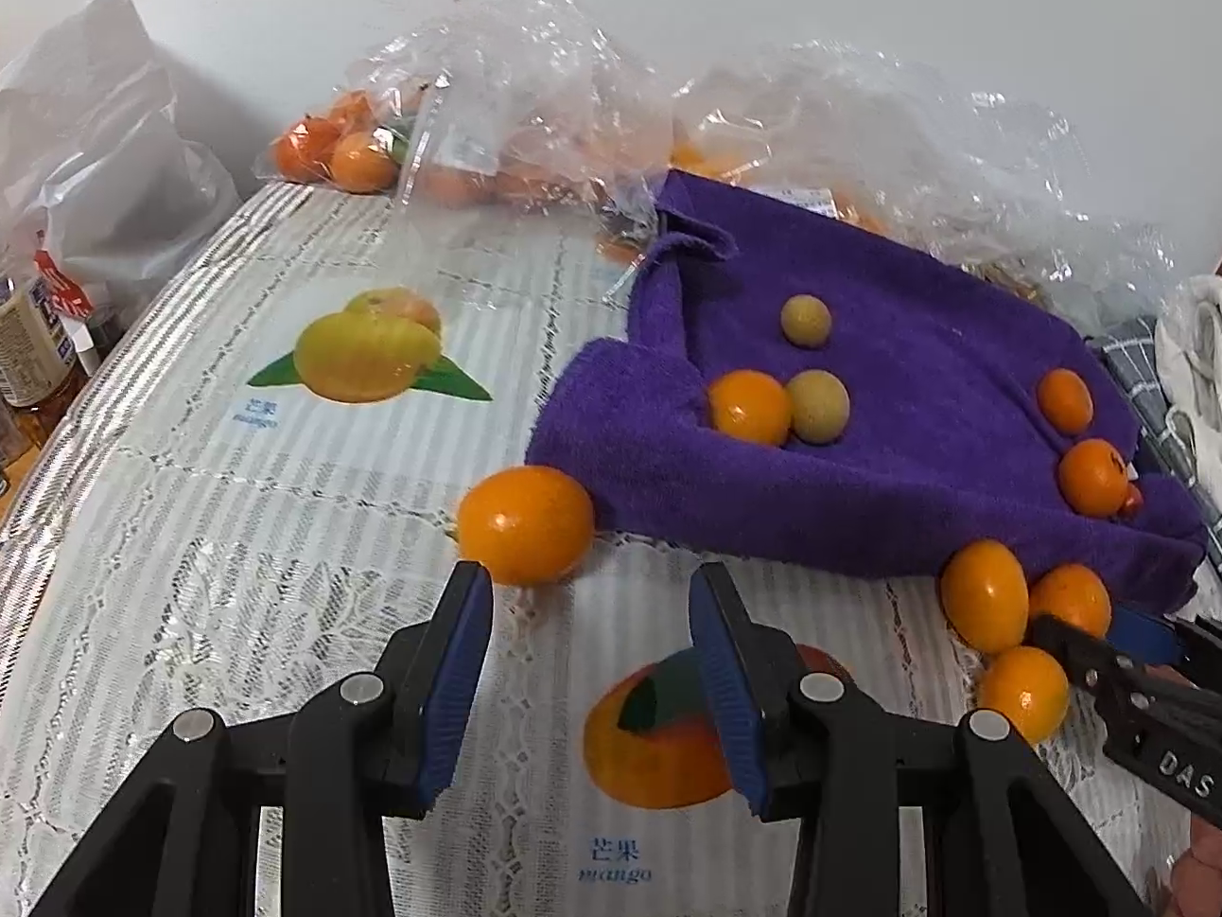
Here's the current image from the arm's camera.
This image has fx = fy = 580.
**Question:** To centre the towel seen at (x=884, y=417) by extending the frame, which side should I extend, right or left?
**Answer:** right

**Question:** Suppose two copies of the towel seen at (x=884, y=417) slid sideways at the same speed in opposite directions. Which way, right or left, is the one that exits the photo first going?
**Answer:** right

